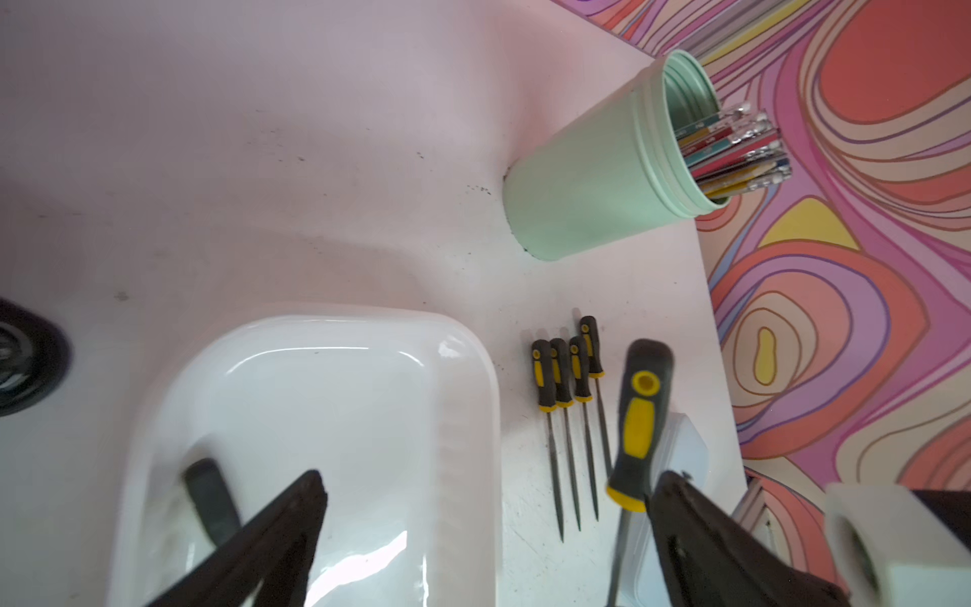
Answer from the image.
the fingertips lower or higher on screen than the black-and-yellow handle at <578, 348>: Lower.
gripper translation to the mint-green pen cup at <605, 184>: 0.085 meters to the right; 0.046 meters up; 0.190 meters forward.
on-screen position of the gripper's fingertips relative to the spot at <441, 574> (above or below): Above.
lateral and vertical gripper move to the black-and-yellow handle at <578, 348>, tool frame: 0.092 meters to the right; 0.109 meters down.
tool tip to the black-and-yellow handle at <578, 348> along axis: 0.222 meters.
